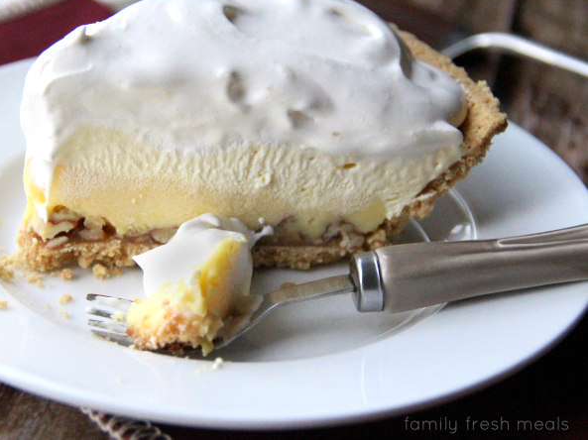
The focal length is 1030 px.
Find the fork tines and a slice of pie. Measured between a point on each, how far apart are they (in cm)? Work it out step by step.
Fork tines: pixel (111, 316), depth ~ 23.1 cm
Slice of pie: pixel (241, 129), depth ~ 24.3 cm
Offset in the image plane ~ 5.2 cm
Depth offset = 24.3 - 23.1 = 1.2 cm
Total distance = sqrt(offset in the image plane**2 + depth offset**2) = sqrt(5.2**2 + 1.2**2) = 5.3 cm
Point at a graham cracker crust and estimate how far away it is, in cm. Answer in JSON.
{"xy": [322, 252], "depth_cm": 26.2}
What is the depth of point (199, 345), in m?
0.228
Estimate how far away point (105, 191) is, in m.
0.251
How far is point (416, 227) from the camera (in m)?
0.276
